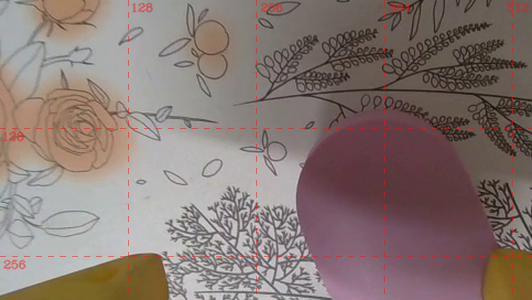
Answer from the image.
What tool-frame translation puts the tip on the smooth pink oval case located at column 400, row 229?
right by 1.6 cm / up by 0.8 cm / forward by 0.4 cm
